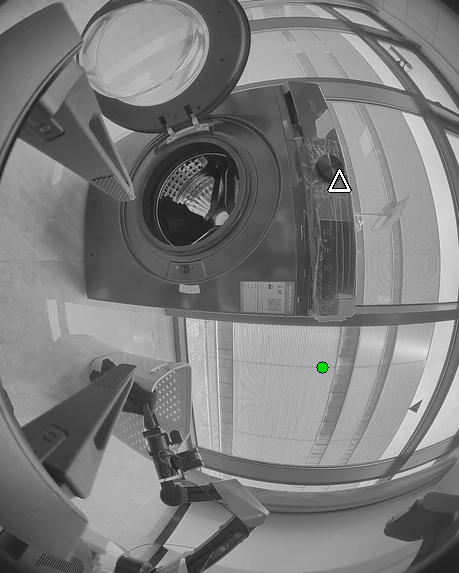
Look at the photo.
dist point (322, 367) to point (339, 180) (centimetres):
100
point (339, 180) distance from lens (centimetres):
29
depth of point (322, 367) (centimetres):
92
